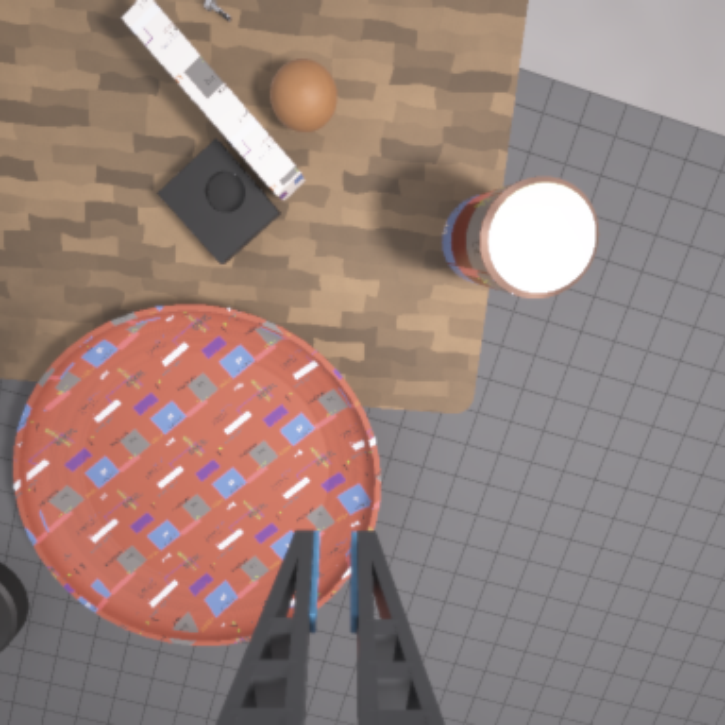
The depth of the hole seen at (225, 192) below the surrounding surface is 0.01 m.
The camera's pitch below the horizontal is 78°.
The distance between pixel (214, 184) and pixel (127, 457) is 0.23 m.
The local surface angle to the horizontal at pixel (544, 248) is 0°.
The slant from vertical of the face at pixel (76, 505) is 69°.
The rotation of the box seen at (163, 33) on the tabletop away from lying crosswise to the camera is 49°.
